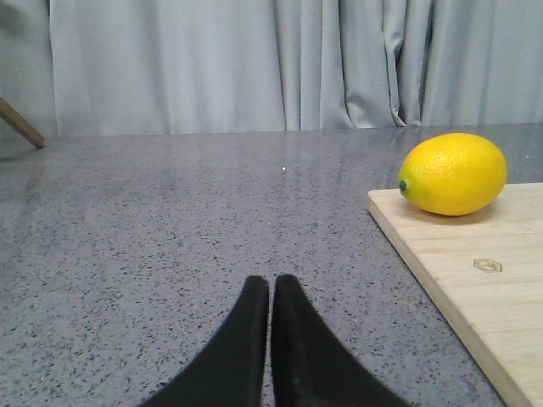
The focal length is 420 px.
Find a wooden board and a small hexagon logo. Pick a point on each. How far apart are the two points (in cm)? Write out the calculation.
Wooden board: at (463, 254), depth ≈ 28.5 cm
Small hexagon logo: at (488, 265), depth ≈ 27.2 cm
Difference across the image ≈ 1.1 cm
Depth difference = 28.5 − 27.2 = 1.3 cm
Straight-line distance = √(difference across the image² + depth difference²) = √(1.1² + 1.3²) = 1.7 cm
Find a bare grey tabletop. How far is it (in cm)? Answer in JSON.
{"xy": [170, 220], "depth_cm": 38.8}
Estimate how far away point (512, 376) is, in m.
0.187
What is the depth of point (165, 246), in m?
0.341
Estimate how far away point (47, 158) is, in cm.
57.8
